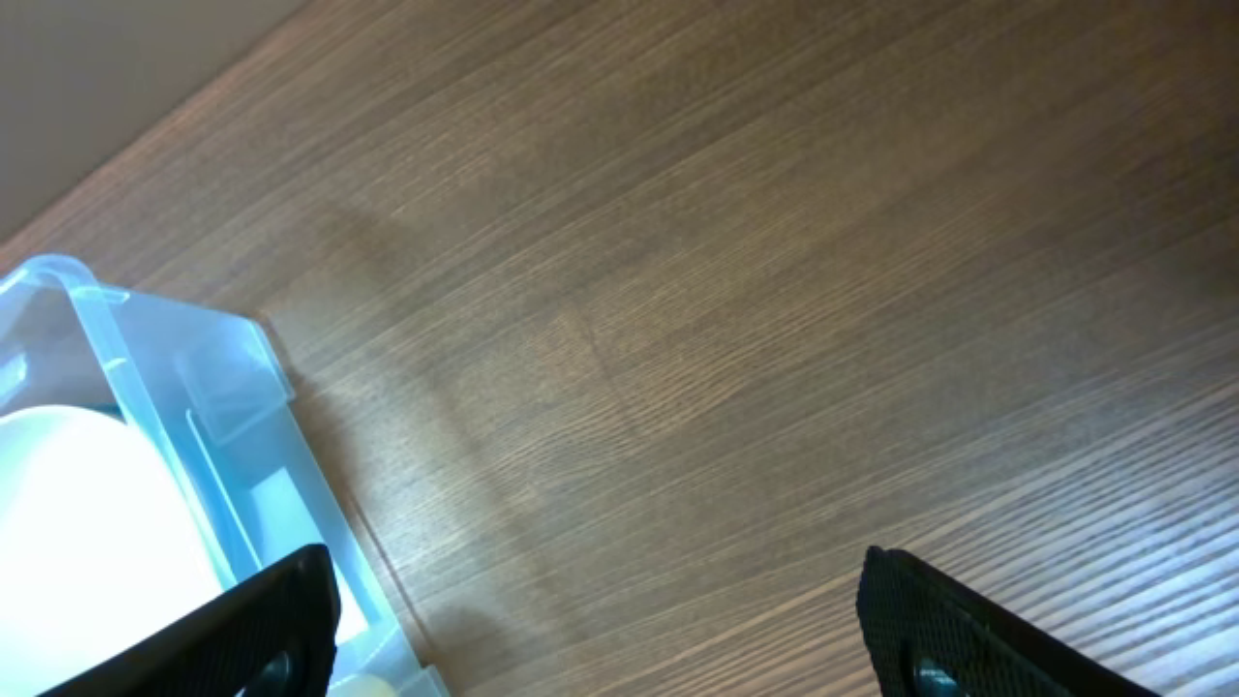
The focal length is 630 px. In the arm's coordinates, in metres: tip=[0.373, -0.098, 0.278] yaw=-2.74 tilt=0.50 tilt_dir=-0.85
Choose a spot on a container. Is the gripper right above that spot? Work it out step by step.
Container: at (148, 359)
Going straight down, the gripper lands at: (696, 427)
Error right in the picture ≈ -0.278 m
Error up in the picture ≈ 0.039 m
Picture right, in the arm's axes = (cos(yaw), sin(yaw)) = (cos(-2.74), sin(-2.74)) = (-0.920, -0.391)
Picture up, in the arm's axes = (-sin(yaw), cos(yaw)) = (0.391, -0.920)
Move = error right × picture right + error up × picture up = -0.278 × (-0.920, -0.391) + 0.039 × (0.391, -0.920) = (0.271, 0.073) m
Goal = tip + move = (0.373, -0.098) + (0.271, 0.073) = (0.644, -0.025) m
Length of the move = √(0.271² + 0.073²) = 0.281 m
Lined up (within 0.02 m)? 0.281 ≥ 0.02, so no
